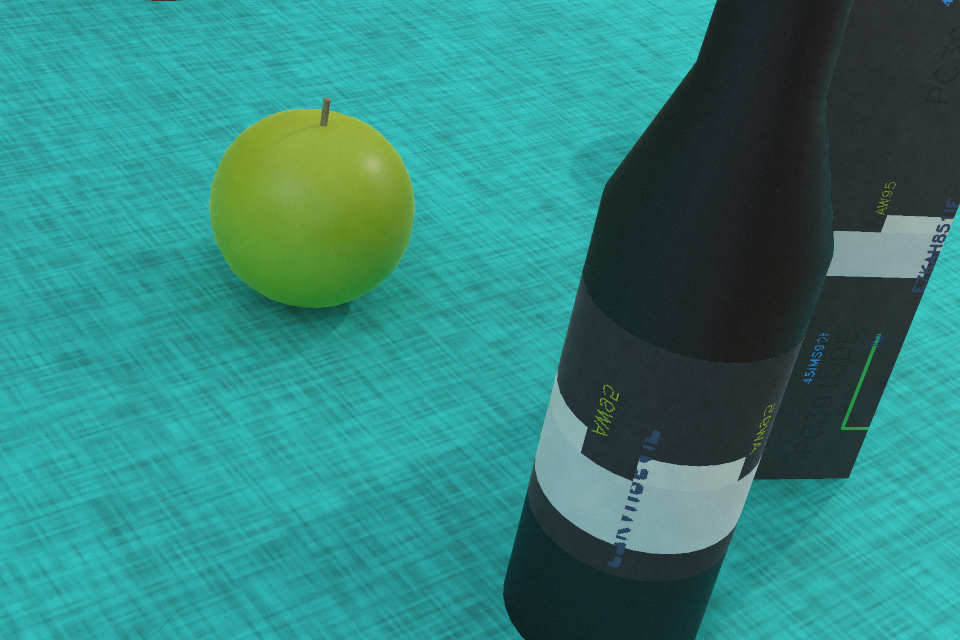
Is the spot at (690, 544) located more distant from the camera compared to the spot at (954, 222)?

No

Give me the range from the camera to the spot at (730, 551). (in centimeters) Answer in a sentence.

I'd estimate 49.8 cm.

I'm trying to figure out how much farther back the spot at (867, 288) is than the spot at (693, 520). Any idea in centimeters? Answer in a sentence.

It's 7.9 cm deeper.

